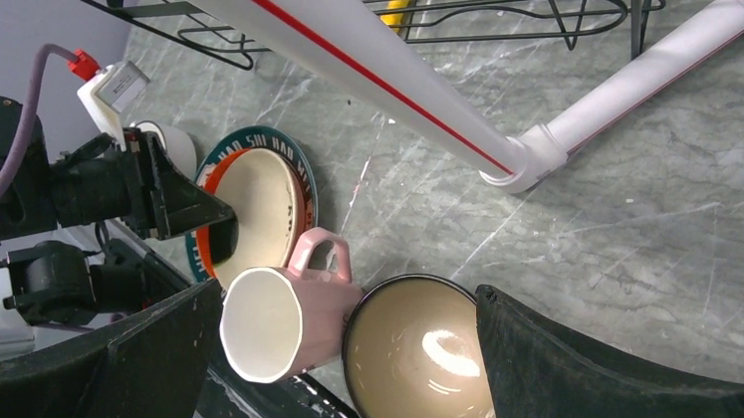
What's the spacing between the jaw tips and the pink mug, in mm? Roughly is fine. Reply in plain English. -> Around 208 millimeters to the pink mug.
